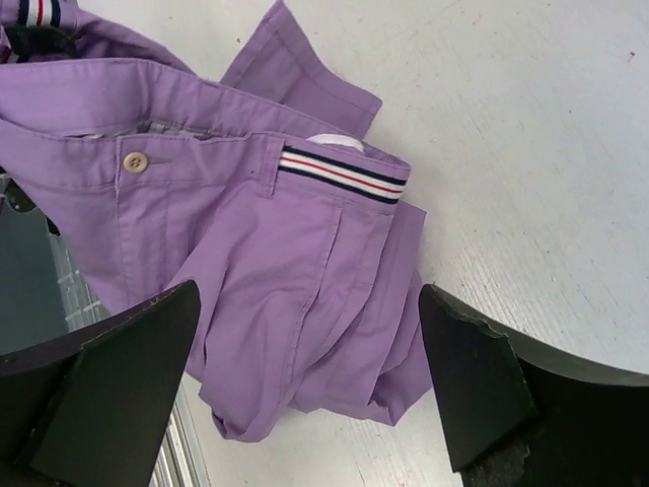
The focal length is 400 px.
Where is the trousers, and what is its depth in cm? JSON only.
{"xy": [254, 203], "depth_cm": 31.4}
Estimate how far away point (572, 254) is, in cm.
33.2
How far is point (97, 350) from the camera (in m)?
0.084
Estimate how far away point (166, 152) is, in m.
0.264
